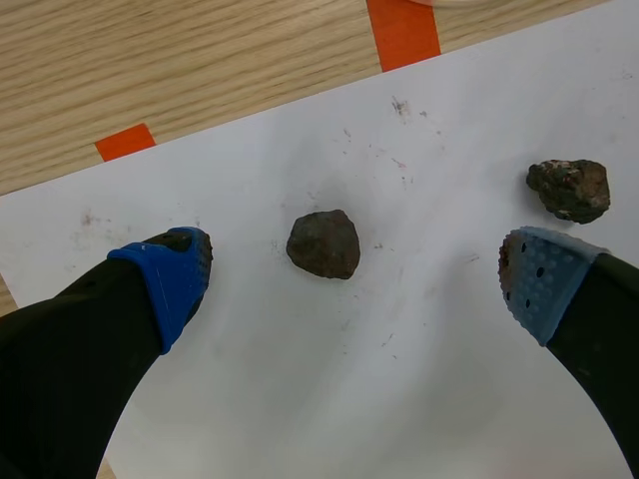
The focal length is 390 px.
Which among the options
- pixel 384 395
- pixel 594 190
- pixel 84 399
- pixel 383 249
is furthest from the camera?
pixel 384 395

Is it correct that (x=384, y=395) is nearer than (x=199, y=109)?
No

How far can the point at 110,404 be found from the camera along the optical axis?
0.078 m

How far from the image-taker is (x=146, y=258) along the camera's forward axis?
87 mm

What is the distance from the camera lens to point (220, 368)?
164 millimetres

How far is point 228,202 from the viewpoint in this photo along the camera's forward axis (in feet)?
0.468

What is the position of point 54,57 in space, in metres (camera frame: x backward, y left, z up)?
(-0.127, 0.088, 0.062)

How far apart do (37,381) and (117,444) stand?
14.3 centimetres

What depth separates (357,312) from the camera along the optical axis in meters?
0.157

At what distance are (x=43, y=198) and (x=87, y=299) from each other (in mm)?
97

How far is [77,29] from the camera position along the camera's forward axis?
125mm

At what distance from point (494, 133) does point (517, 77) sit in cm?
1.9

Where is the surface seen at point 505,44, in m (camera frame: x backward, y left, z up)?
(-0.127, -0.060, 0.066)

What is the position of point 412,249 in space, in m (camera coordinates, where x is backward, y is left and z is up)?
(-0.149, -0.034, -0.001)

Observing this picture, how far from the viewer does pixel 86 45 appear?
0.414ft

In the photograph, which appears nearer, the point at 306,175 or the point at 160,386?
the point at 306,175

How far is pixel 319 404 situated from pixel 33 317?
131 millimetres

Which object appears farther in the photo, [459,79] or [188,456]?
[188,456]

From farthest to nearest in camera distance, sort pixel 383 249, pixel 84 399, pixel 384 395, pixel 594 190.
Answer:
pixel 384 395 → pixel 383 249 → pixel 594 190 → pixel 84 399

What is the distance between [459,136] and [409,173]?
2.1cm

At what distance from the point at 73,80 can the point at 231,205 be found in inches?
2.58

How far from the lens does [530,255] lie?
0.096m

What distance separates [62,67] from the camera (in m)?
0.128
